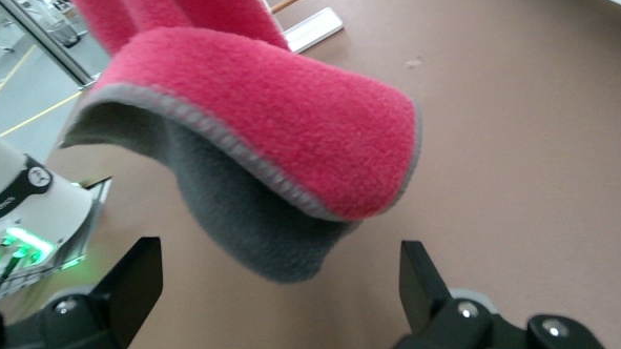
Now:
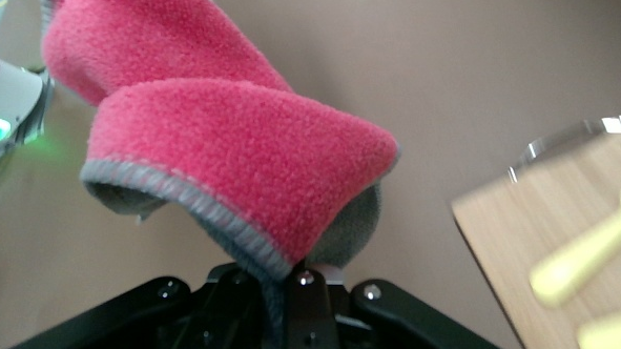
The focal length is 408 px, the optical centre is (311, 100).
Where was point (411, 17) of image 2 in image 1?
[509, 165]
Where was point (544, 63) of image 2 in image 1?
out of view
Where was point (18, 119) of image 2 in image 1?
[61, 240]
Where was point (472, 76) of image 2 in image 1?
[605, 251]
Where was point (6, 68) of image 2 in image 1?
[60, 185]
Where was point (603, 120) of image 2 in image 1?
out of view
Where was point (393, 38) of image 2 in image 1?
[490, 190]
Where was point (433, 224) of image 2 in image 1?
out of view
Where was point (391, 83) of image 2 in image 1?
[494, 249]
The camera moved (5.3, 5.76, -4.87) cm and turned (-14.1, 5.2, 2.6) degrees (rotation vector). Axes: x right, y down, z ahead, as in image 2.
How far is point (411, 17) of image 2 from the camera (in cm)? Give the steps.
Match in image 1: (509, 165)
Lens distortion: small
With the camera's turn undone = (509, 165) rotated by (14.1, -5.2, -2.6) degrees = (464, 56)
Disparity in x = 464 − 411 = 53 px
Pixels from centre = 464 − 311 = 153 px
Depth = (focal length × move right − pixels from centre × move ahead) ÷ disparity = (408 × 5.3 − 153 × (-4.87)) ÷ 53 = (2162.4 − (-745.11)) ÷ 53 = 2907.51 ÷ 53 = 54.9 cm
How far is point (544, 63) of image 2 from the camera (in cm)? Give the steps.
Match in image 1: out of view, so can't triangulate
Depth by eye ≈ 43.1 cm
